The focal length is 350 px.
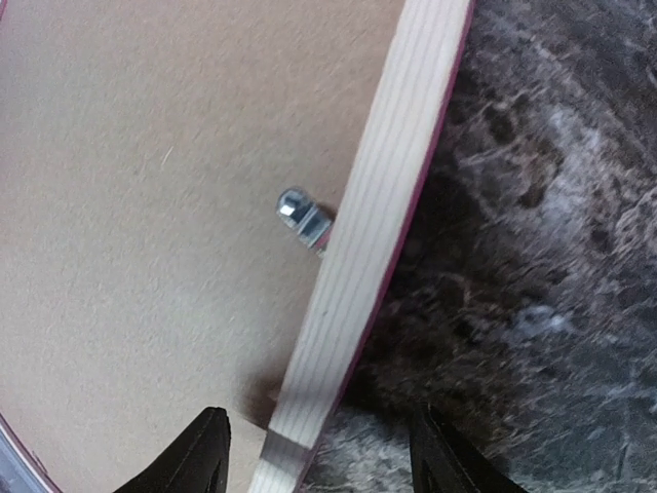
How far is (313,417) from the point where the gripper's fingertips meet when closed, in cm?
0.4

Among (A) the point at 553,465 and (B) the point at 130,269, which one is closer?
(A) the point at 553,465

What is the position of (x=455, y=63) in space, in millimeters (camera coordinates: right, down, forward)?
(34, -46, 75)

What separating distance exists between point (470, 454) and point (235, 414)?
7.6 cm

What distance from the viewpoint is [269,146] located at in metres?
0.092

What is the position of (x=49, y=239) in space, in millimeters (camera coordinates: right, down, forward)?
(-129, -4, 134)

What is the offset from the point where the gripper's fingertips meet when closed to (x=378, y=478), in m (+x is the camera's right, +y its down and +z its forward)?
(0.020, 0.028, 0.009)

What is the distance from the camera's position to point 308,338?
3.54 inches

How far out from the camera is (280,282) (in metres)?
0.096

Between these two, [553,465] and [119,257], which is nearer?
[553,465]

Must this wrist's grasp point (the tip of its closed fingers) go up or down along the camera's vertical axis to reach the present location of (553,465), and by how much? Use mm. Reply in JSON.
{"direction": "down", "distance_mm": 19}

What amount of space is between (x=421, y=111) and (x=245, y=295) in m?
0.069

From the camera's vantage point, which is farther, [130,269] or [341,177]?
[130,269]

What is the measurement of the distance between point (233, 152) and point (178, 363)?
7.4cm

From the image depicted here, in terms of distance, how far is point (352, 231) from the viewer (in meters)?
0.084

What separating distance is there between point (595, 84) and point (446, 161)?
0.165 ft

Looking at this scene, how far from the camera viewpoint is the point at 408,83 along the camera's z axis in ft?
0.249

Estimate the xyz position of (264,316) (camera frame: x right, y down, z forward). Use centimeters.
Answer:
(-1.6, 2.0, 9.9)

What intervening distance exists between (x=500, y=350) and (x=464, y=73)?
76 mm

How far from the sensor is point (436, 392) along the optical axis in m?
0.093

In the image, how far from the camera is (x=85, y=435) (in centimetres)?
14.8

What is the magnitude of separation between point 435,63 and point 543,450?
0.382ft

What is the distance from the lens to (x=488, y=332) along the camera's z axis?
0.086m

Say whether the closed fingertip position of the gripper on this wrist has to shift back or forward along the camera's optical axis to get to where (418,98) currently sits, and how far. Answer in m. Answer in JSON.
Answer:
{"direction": "back", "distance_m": 0.018}

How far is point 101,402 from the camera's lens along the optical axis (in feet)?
0.443
